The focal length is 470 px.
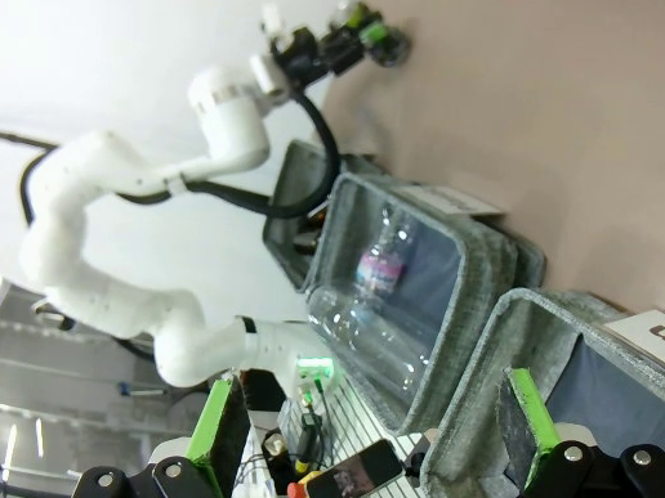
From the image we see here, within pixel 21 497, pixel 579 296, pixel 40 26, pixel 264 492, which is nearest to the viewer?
pixel 579 296

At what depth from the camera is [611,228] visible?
357 mm

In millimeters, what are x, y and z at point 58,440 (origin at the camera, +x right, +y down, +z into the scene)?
(-2080, 1427, 2895)

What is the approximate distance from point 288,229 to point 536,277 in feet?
2.031

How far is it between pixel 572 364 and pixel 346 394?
0.658 metres

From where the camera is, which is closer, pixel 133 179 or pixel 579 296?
pixel 579 296

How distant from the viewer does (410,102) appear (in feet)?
2.295

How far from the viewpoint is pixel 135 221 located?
1.560 metres

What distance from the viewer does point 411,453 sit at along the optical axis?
72.8 centimetres

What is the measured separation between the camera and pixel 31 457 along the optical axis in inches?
105.46

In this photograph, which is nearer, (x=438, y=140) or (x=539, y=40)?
(x=539, y=40)

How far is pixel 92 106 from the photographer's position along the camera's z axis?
1295 millimetres

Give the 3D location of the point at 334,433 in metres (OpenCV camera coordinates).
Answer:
(0.001, 0.408, 0.984)

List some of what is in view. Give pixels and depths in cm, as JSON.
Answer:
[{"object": "Can basket", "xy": [552, 346], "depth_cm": 37.5}]

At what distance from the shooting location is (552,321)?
0.369 metres

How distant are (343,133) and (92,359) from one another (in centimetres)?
361.8

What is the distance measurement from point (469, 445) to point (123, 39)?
54.08 inches

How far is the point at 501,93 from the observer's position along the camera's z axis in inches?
20.17
